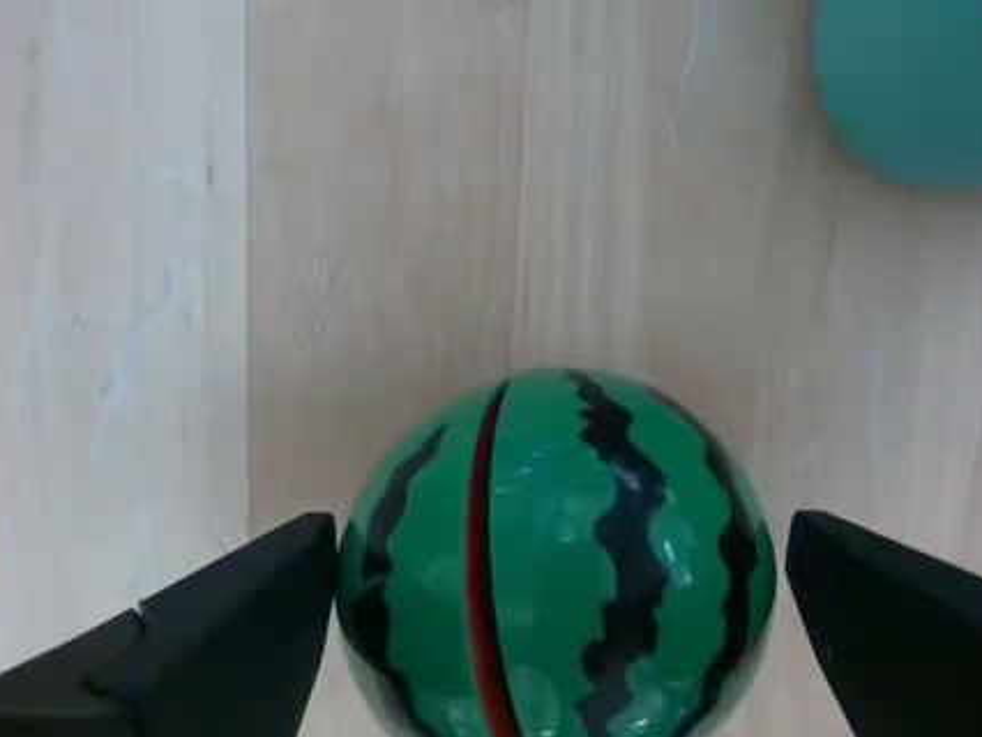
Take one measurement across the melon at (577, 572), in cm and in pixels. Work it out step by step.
Actual size ~ 5.7 cm
Opposite edges: (375, 708), (735, 468)
Size in the image = sqrt((735 - 375)**2 + (708 - 468)**2) = 433 px
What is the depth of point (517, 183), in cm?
13.3
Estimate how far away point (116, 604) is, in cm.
14.2
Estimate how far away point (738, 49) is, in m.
0.13
